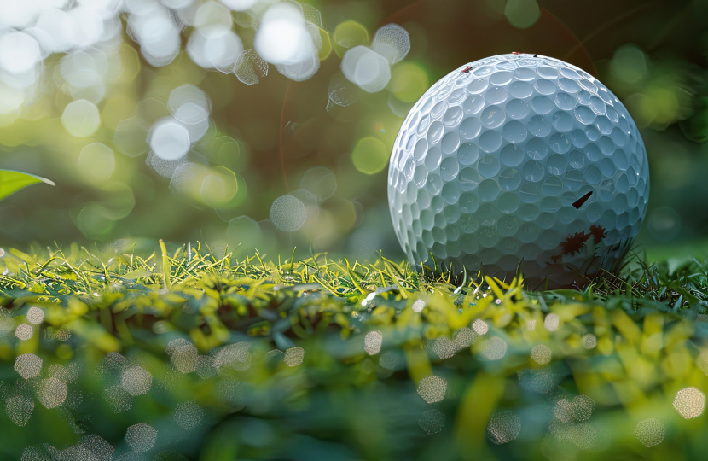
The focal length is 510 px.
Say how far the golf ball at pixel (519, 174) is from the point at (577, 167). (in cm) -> 0.9 centimetres
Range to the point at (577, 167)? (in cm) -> 8.1 centimetres
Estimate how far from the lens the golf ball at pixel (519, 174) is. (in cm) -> 8.0 centimetres
